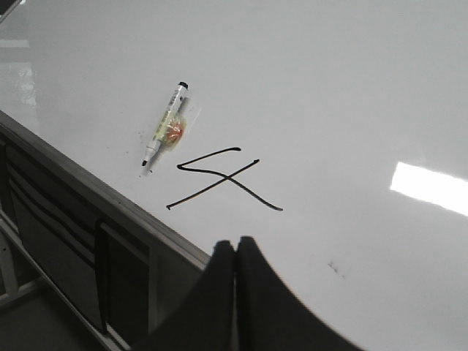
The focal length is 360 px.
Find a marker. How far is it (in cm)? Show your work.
Location: (159, 134)
Edges: (145, 164), (186, 84)
Size in pixels = √((186 - 145)² + (164 - 84)²) = 90 px
Real size ≈ 12.5 cm
Depth = focal length × real size / size in pixels = 360 × 12.5 / 90 = 50.0 cm
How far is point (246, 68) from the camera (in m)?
0.493
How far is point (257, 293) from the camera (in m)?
0.080
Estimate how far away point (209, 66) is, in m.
0.523
